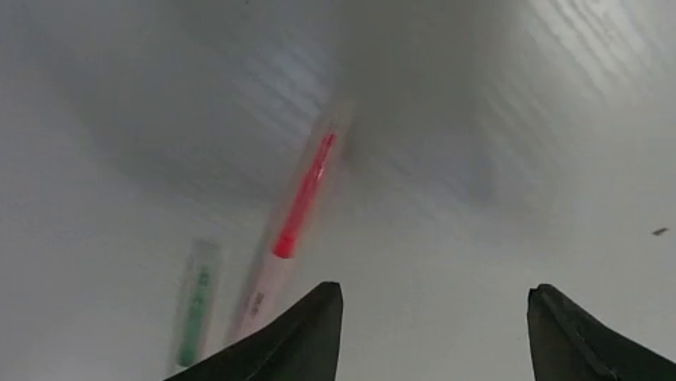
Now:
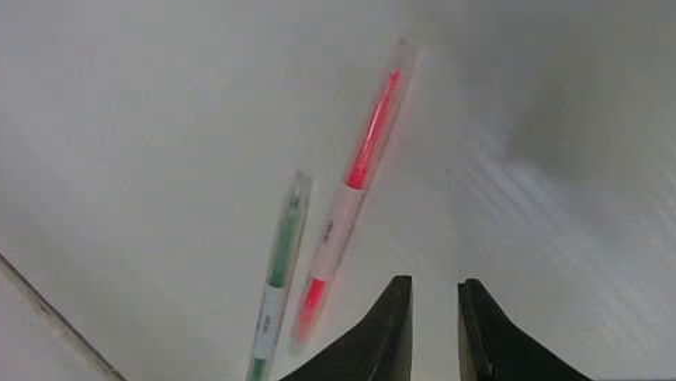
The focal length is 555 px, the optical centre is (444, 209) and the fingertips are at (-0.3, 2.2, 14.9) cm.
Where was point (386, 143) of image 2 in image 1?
[317, 210]
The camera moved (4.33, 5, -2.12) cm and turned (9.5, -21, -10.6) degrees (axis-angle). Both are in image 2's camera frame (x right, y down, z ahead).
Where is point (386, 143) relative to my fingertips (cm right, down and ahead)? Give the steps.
Same point in image 1: (317, 210)
Lens distortion: small
Without the rotation = (317, 210) rotated by (-9.5, 21, 10.6) degrees = (515, 298)
Parallax in y = 298 − 143 = 155 px
Pixels from centre = 298 − 209 = 89 px
Depth = (focal length × move down − pixels from centre × move ahead) / parallax = (555 × 5 − 89 × (-2.12)) / 155 = (2775 − (-188.68)) / 155 = 2963.68 / 155 = 19.1 cm
Right of the camera = (x − centre x) × depth / focal length = (386 − 444) × 19.1 / 555 = -2.0 cm
Down from the camera = (y − centre y) × depth / focal length = (143 − 209) × 19.1 / 555 = -2.3 cm
Offset = (right, down, depth) − fingertips = (-2.0, -2.3, 19.1) − (-0.3, 2.2, 14.9) = (-1.7, -4.5, 4.2) cm
Would closing now pinch that exact spot? no
